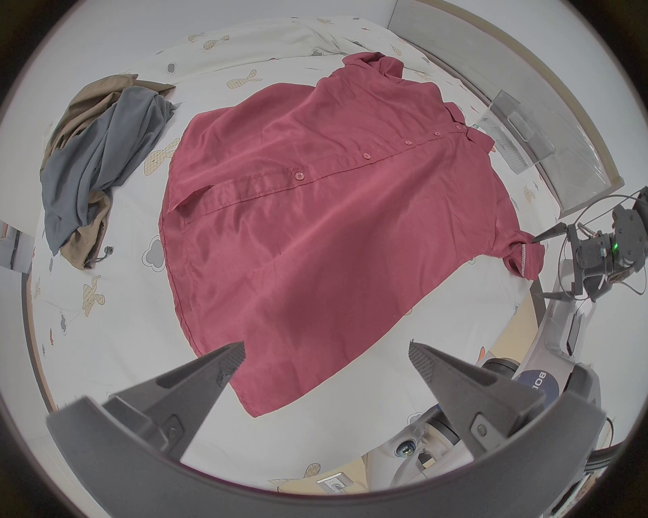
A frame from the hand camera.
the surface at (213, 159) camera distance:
18.9 centimetres
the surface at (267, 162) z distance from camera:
19.2 centimetres
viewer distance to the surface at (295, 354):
15.7 centimetres
